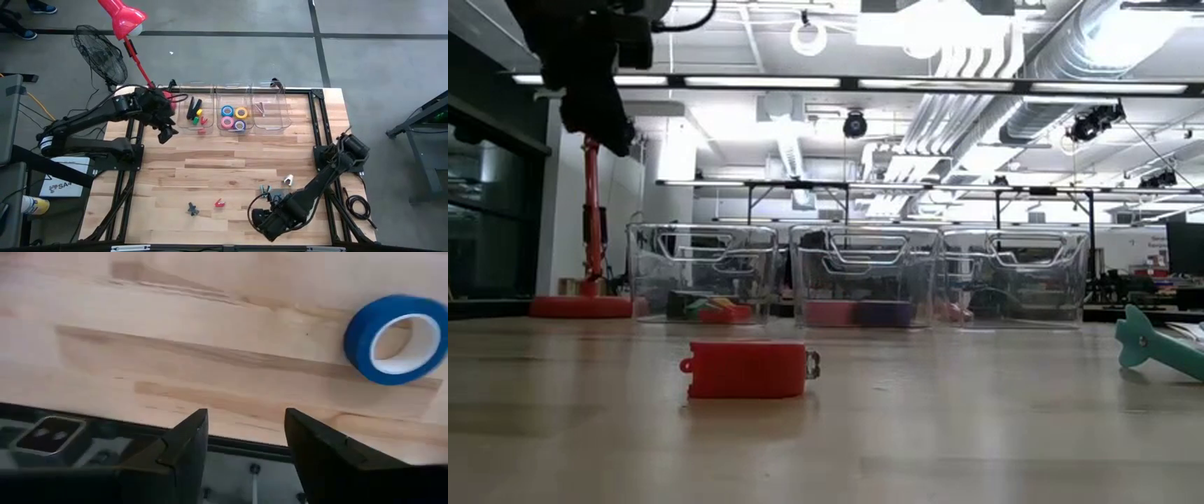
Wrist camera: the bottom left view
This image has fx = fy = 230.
[request] From where the fingers are now, what move reaches the blue tape roll seen at (x=395, y=329)? Give all three directions.
(1) right: 12 centimetres, up: 3 centimetres and forward: 8 centimetres
(2) left: 12 centimetres, up: 3 centimetres and forward: 8 centimetres
(3) left: 12 centimetres, down: 3 centimetres and forward: 8 centimetres
(4) right: 12 centimetres, down: 3 centimetres and forward: 8 centimetres
[reply] (1)
